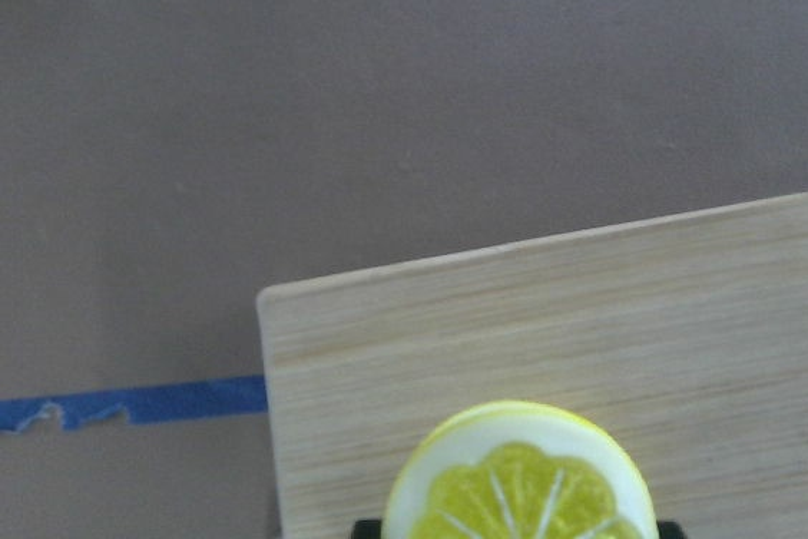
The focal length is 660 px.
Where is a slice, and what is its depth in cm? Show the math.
Position in the image: (510, 468)
Edge pixels: (401, 470), (638, 470)
Span in pixels = 638 - 401 = 237 px
Actual span: about 4.9 cm
Depth = focal length * actual span / span in pixels = 660 * 4.9 / 237 = 13.6 cm
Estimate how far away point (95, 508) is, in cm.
18.3
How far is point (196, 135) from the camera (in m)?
0.199
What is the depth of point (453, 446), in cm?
13.5
